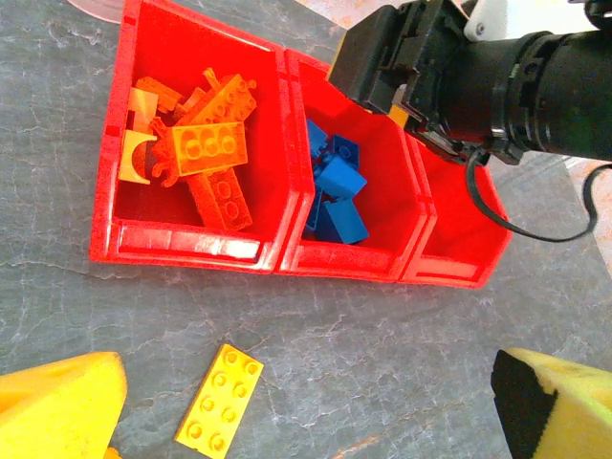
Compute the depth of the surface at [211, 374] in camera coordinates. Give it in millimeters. That's 244 mm.
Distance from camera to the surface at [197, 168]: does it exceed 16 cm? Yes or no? Yes
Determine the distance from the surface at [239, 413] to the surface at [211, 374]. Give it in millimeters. Best guess: 31 mm.
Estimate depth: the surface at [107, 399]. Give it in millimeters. It's 88 mm away.
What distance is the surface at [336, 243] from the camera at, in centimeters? Looks like 29.6 cm.
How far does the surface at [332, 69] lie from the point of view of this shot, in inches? 10.1 in.
